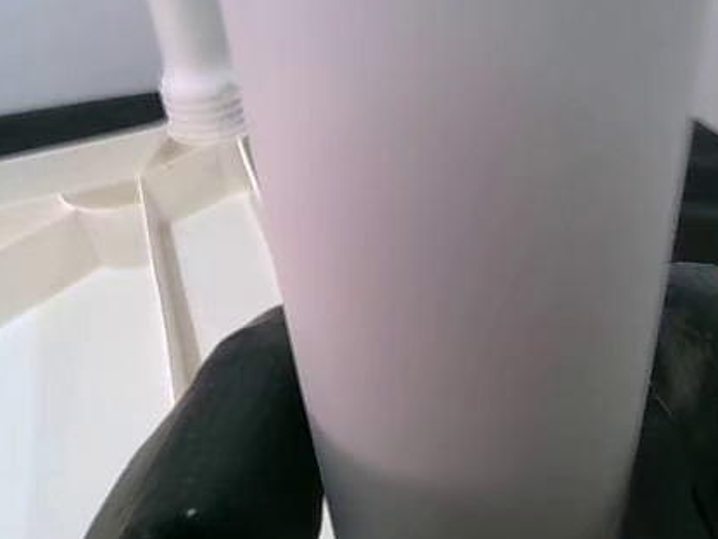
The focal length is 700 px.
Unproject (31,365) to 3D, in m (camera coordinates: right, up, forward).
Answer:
(-0.128, -0.038, 0.293)

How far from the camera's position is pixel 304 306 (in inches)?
2.43

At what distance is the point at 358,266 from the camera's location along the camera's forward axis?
0.056 metres

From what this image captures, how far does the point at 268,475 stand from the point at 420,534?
16mm

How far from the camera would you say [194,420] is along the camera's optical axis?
67 millimetres

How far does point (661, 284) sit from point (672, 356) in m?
0.014

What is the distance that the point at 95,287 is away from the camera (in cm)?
32.3

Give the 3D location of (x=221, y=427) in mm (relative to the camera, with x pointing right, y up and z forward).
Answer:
(-12, -14, 65)

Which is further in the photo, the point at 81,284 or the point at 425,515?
the point at 81,284

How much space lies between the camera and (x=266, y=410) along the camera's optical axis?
67 mm

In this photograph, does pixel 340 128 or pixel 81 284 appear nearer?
pixel 340 128

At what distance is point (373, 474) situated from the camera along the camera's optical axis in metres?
0.066

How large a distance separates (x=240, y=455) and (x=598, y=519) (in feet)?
0.114

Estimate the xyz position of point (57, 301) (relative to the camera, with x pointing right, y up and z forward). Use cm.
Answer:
(-12.9, -1.4, 31.9)

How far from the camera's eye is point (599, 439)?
61mm

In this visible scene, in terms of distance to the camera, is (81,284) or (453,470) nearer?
(453,470)

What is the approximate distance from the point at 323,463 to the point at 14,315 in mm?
281

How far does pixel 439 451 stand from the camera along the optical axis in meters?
0.061

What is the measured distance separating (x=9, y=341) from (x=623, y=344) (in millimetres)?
297

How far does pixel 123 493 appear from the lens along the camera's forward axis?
2.49 inches
